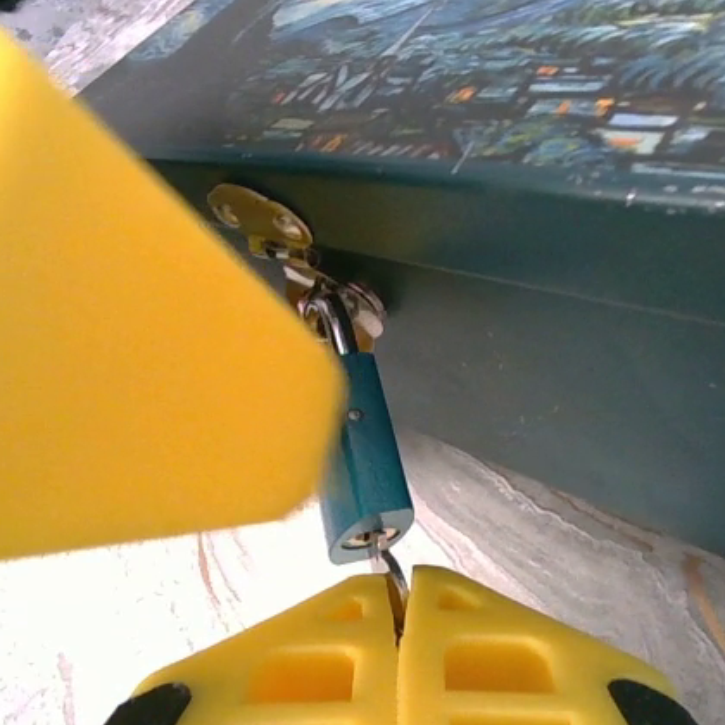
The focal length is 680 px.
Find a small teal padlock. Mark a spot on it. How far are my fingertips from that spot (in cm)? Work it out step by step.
Where the fingertips would meet: at (396, 608), depth ≈ 9.3 cm
Small teal padlock: at (365, 494), depth ≈ 8.9 cm
Forward = object depth − fingertip depth = 8.9 − 9.3 = -0.4 cm
Right of the fingertips ≈ -0.4 cm
Down from the fingertips ≈ -1.7 cm
Total distance = √(forward² + right² + down²) = √((-0.4)² + (-0.4)² + (-1.7)²) = 1.8 cm
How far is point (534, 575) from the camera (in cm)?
14.4
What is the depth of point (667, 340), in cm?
7.7
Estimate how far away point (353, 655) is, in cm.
7.0
